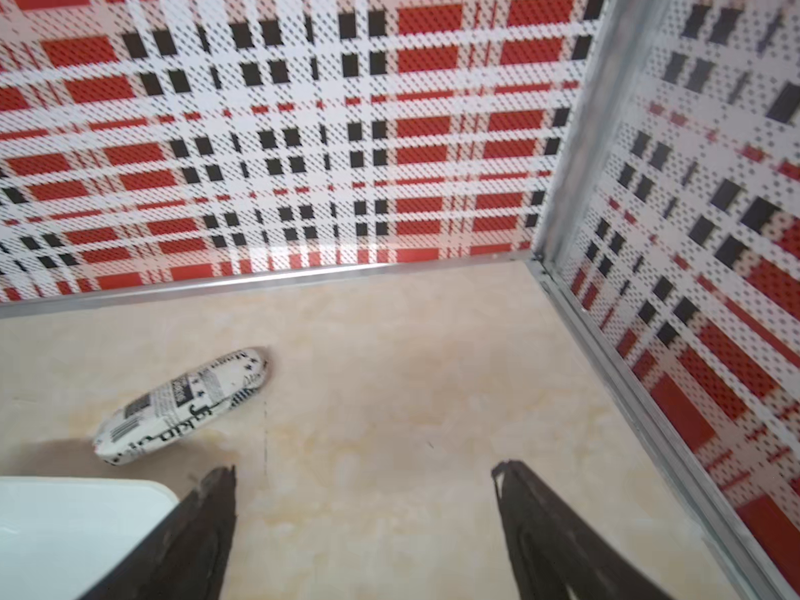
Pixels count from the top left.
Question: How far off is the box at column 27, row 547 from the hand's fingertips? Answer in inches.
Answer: 14.6 in

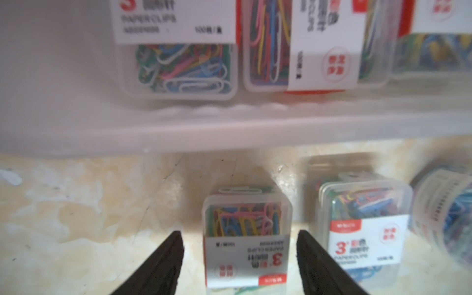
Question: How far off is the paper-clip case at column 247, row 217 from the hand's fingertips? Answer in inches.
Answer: 0.5 in

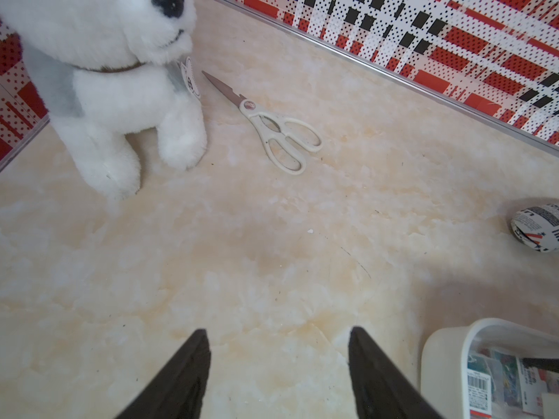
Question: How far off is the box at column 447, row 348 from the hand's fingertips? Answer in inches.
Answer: 8.4 in

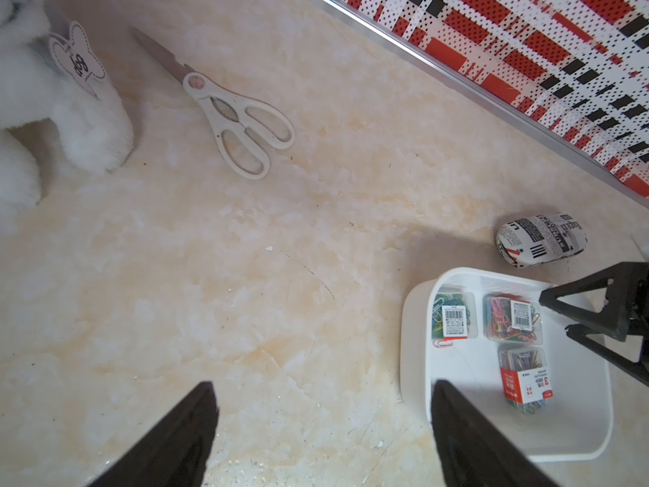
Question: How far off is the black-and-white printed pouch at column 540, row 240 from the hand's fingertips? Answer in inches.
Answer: 15.5 in

